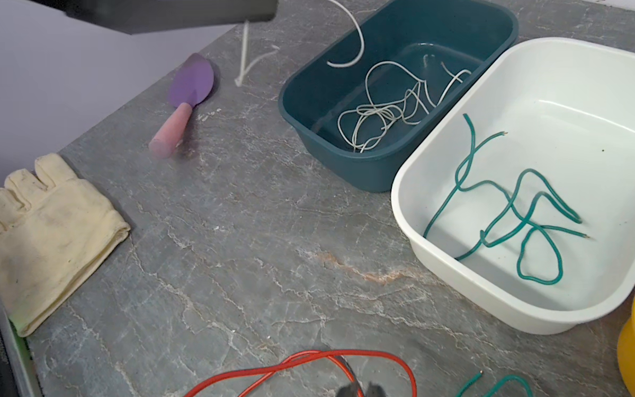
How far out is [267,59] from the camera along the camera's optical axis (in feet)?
1.820

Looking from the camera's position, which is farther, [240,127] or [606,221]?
[240,127]

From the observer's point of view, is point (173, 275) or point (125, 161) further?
point (125, 161)

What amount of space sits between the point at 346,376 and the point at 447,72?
0.337m

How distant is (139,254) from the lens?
1.316ft

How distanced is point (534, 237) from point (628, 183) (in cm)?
9.7

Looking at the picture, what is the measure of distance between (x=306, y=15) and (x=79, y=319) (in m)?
0.503

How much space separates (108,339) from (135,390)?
6.1 cm

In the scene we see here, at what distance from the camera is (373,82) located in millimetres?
444

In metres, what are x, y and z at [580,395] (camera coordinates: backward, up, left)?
(-0.213, -0.121, -0.172)

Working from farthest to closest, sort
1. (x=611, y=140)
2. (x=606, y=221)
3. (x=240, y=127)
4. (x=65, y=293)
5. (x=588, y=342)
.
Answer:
1. (x=240, y=127)
2. (x=65, y=293)
3. (x=611, y=140)
4. (x=606, y=221)
5. (x=588, y=342)

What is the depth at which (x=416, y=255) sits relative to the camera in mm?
285

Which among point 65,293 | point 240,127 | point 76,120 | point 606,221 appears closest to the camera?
point 606,221

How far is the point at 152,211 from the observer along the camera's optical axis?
1.420 feet

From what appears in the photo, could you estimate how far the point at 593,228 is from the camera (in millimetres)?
265

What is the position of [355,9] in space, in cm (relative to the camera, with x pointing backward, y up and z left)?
(-57.2, 28.3, -6.4)

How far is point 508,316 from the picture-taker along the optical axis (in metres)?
0.226

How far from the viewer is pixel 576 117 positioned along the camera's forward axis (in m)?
0.324

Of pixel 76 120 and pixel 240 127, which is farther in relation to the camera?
pixel 76 120

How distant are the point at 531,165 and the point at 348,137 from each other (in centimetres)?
18.9

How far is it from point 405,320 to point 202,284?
0.644 ft

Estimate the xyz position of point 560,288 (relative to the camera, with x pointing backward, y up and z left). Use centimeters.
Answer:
(-24.9, -6.3, -18.4)

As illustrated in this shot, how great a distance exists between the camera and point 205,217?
0.404 metres
